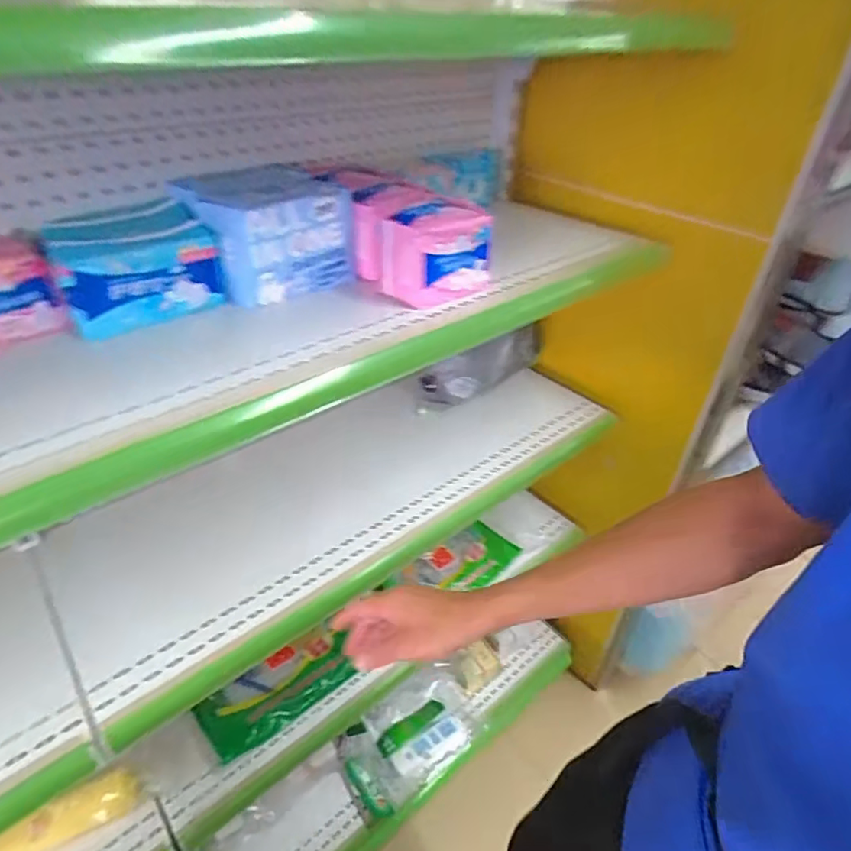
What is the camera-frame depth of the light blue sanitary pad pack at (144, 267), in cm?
61.8
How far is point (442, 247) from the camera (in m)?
0.624
